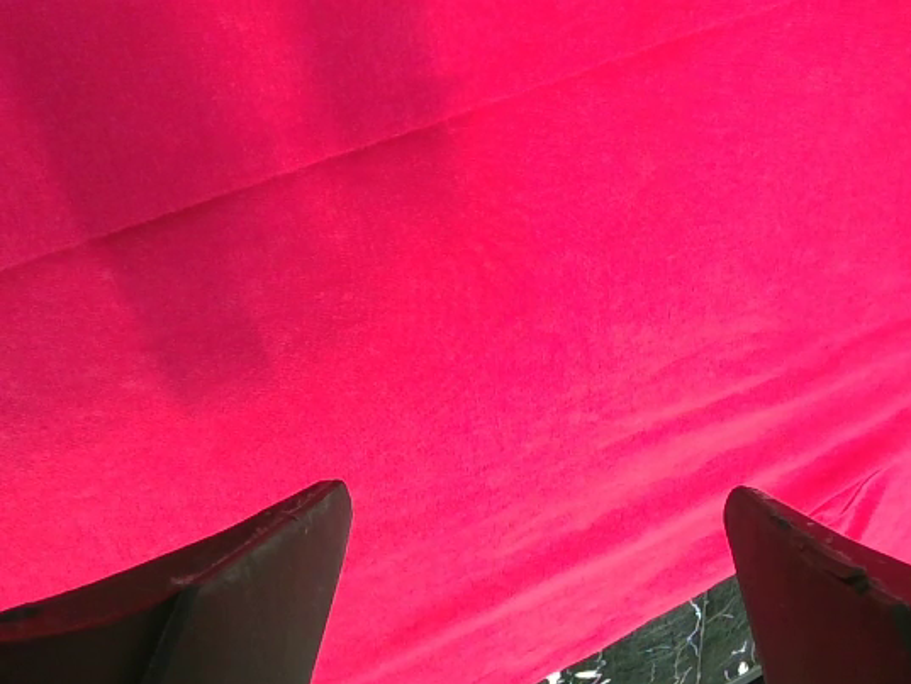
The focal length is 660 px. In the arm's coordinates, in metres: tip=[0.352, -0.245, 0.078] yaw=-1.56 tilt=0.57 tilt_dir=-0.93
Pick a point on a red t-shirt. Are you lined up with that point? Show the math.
Red t-shirt: pixel (545, 272)
Spot straight below the gripper: (444, 383)
Gap right in the image: about 0.032 m
Gap up in the image: about 0.030 m
Image right, in the arm's axes = (cos(yaw), sin(yaw)) = (cos(-1.56), sin(-1.56)) = (0.011, -1.000)
Image up, in the arm's axes = (-sin(yaw), cos(yaw)) = (1.000, 0.011)
Move = gap right * image right + gap up * image up = 0.032 * (0.011, -1.000) + 0.030 * (1.000, 0.011) = (0.030, -0.032) m
New position = tip + move = (0.352, -0.245) + (0.030, -0.032) = (0.382, -0.277) m
Length of the move = sqrt(0.030^2 + (-0.032)^2) = 0.044 m
Lined up (within 0.02 m)? 0.044 >= 0.02, so no
